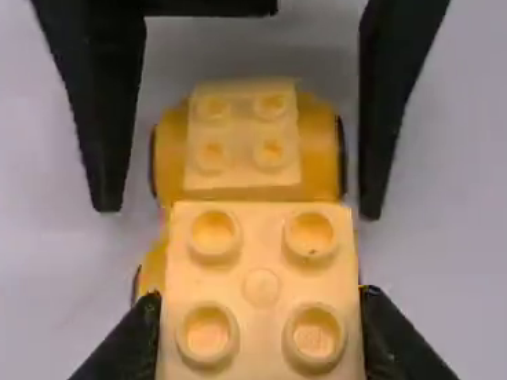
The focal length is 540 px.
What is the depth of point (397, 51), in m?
0.14
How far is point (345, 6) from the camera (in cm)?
23.9
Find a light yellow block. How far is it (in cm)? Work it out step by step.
Position in the image: (262, 354)
Edge pixels: (161, 325), (360, 325)
Apparent span = 360 - 161 = 199 px
Actual span ~ 3.1 cm
Depth = focal length * actual span / apparent span = 540 * 3.1 / 199 = 8.4 cm
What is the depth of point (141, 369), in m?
0.07
